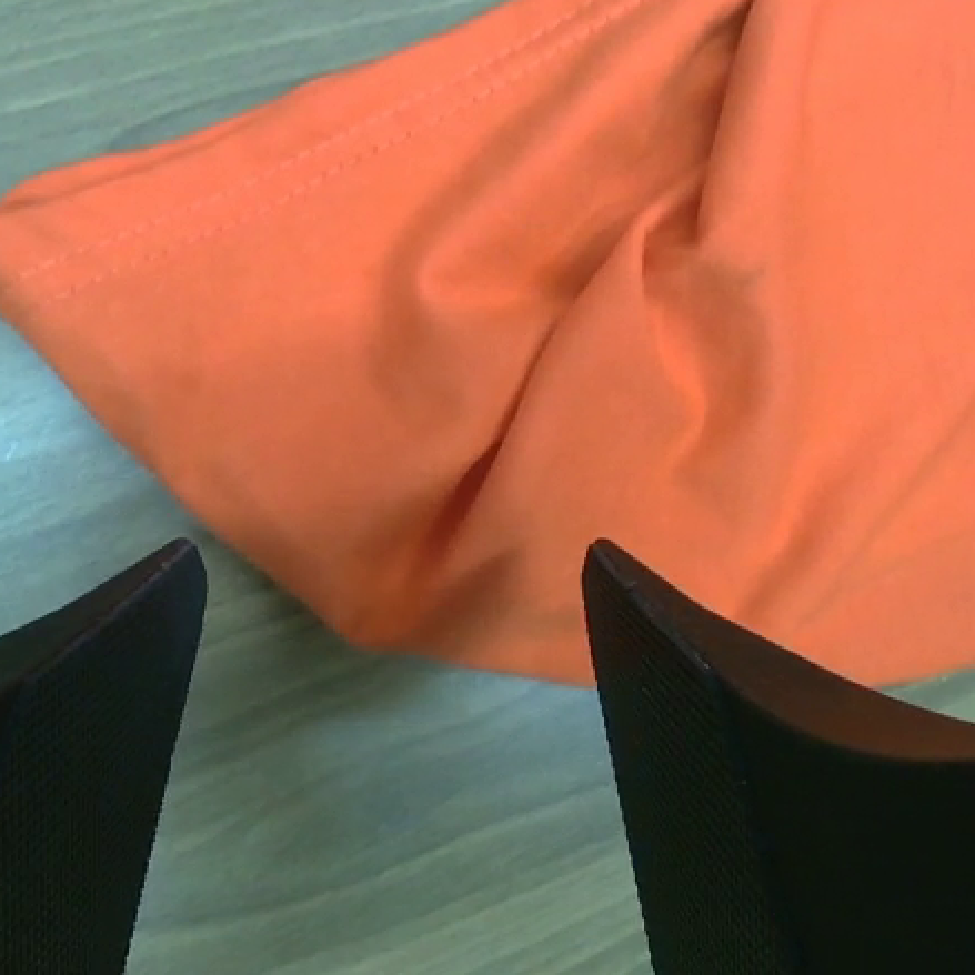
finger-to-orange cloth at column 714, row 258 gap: 90 mm
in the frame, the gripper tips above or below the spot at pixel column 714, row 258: below
